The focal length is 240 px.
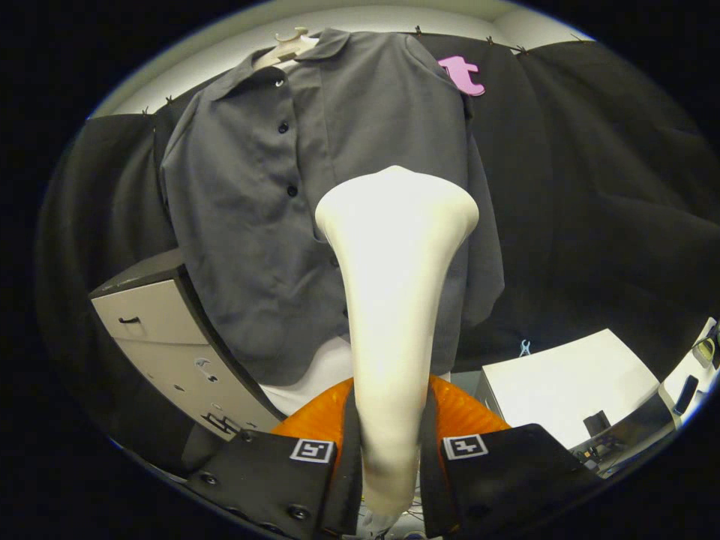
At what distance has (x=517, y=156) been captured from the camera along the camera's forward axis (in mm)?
749

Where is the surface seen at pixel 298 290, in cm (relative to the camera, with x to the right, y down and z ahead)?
(-8.1, 3.0, 30.9)

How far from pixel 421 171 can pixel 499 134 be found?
2.883 ft

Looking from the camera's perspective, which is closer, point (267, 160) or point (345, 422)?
point (345, 422)

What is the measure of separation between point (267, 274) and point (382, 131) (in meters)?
0.256

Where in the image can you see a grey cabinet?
[159,330]

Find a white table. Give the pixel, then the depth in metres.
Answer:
(565, 382), 0.434 metres

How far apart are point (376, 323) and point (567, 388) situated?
29.53 inches

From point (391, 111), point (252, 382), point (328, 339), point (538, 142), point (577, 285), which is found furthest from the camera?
point (577, 285)

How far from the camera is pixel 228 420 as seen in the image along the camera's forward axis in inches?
22.43

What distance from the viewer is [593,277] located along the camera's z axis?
801 millimetres

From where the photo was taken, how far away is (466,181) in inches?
10.62

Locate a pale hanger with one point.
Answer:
[287, 46]

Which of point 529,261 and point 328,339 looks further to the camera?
point 529,261

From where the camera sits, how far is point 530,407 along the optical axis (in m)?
0.409

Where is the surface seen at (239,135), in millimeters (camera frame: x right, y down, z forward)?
(-180, -216, 256)

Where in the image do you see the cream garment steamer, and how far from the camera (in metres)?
(392, 300), 0.118 metres

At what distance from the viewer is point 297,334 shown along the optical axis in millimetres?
330

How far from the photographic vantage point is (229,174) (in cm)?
27.5

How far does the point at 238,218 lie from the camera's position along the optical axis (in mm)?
295

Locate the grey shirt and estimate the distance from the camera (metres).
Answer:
(255, 220), 0.294 metres

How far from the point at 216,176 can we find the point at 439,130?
12.15 inches
